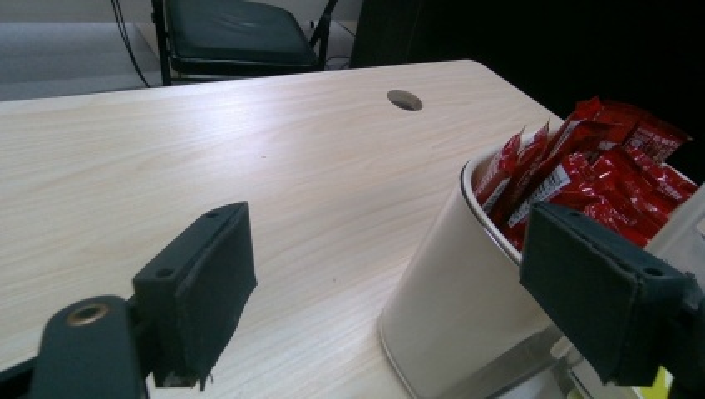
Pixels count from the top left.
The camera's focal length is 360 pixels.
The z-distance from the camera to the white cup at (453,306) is 6.5 inches.
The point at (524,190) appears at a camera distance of 6.6 inches.
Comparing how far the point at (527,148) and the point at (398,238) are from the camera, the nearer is the point at (527,148).
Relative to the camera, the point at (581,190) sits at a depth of 5.7 inches.
